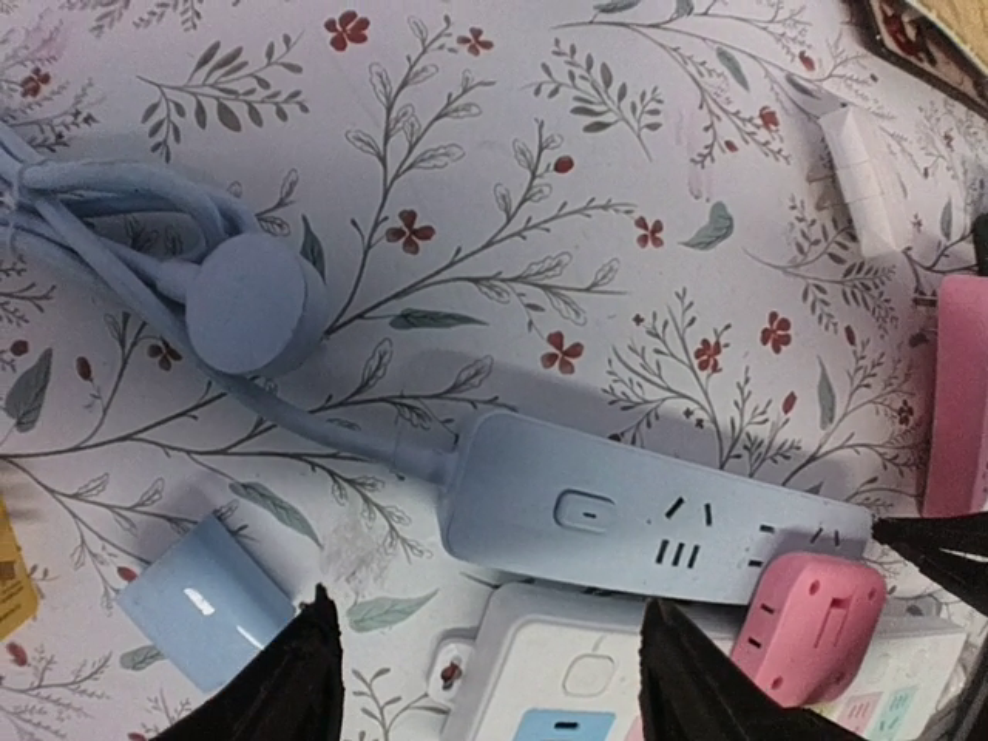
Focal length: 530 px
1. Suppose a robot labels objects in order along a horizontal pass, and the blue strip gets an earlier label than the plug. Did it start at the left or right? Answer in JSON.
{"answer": "left"}
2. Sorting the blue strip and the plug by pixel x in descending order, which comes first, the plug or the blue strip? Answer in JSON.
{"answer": "the plug"}
